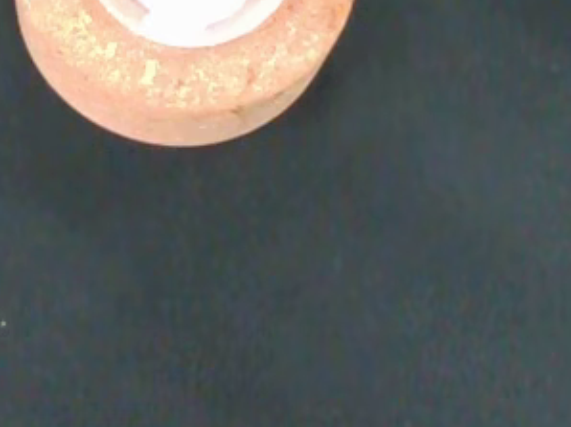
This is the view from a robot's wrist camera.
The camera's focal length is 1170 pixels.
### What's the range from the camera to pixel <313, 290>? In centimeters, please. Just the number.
27.7

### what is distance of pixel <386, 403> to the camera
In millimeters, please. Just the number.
275

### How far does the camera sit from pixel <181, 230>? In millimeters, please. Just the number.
275

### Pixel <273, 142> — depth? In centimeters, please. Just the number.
28.4

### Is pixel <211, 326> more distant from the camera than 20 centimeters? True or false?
True

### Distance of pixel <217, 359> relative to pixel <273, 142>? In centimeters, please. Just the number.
5.4

